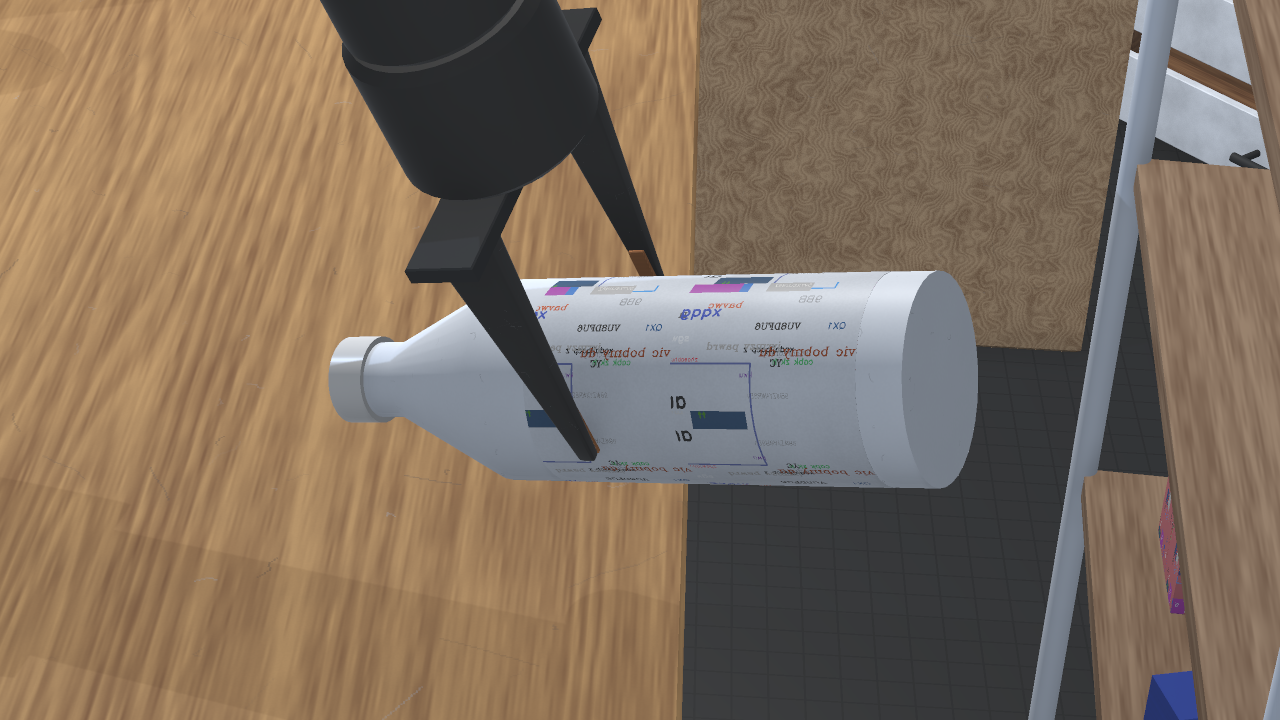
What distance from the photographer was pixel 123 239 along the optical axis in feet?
3.73

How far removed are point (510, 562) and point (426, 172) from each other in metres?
0.23

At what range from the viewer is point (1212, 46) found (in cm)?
282.8

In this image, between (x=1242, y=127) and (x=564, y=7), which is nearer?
(x=564, y=7)

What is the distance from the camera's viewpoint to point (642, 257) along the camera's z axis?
2.815ft

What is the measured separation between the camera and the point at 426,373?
0.86m

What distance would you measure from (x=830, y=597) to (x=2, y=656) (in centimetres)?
134.8

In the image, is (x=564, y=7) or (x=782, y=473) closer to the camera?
(x=782, y=473)

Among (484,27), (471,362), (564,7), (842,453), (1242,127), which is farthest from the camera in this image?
(1242,127)

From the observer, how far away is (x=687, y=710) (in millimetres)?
2045

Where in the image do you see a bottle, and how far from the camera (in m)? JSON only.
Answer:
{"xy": [700, 380], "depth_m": 0.804}

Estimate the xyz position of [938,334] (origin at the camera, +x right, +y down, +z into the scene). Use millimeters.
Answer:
(93, -8, 802)

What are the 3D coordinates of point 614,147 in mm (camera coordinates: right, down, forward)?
(-8, -68, 828)

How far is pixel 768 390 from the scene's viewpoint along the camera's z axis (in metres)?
0.79

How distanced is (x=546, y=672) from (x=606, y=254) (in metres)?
0.29

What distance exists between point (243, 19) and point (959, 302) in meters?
0.62

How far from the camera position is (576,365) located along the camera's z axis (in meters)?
0.82

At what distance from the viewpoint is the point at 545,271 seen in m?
1.13
